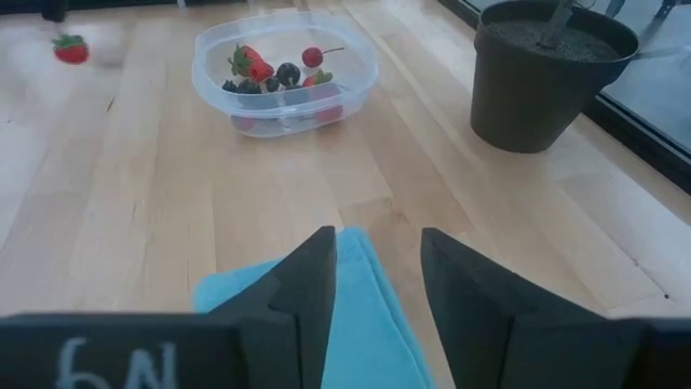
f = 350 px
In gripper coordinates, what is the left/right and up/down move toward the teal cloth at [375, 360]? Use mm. 3 mm to the right, 81 mm down
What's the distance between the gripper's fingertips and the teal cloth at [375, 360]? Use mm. 90 mm
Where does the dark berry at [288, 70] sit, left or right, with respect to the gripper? left
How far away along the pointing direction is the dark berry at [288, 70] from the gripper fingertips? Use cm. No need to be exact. 29 cm
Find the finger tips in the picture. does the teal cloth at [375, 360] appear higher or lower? lower
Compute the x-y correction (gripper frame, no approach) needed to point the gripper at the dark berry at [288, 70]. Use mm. 72 mm to the left, 49 mm up
